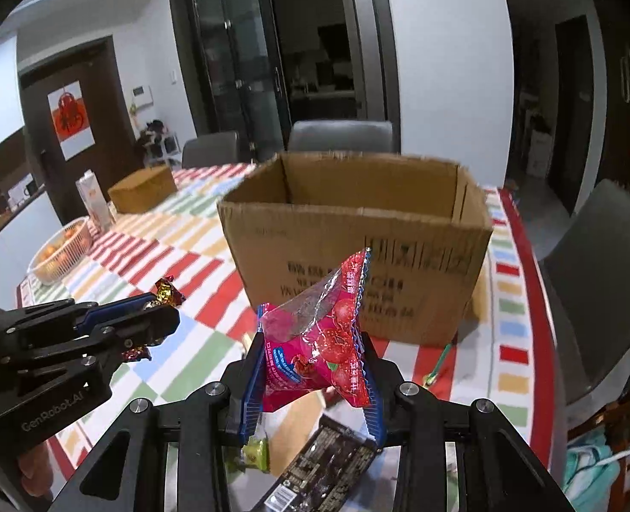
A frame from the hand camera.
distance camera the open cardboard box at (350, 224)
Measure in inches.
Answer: 7.3 in
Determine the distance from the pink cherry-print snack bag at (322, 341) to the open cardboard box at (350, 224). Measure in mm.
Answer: 115 mm
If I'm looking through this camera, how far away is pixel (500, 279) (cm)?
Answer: 30.3 cm
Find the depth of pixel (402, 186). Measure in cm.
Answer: 29.6 cm
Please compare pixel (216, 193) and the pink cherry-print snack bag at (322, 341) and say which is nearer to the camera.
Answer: the pink cherry-print snack bag at (322, 341)
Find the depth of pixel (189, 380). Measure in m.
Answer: 0.248 m
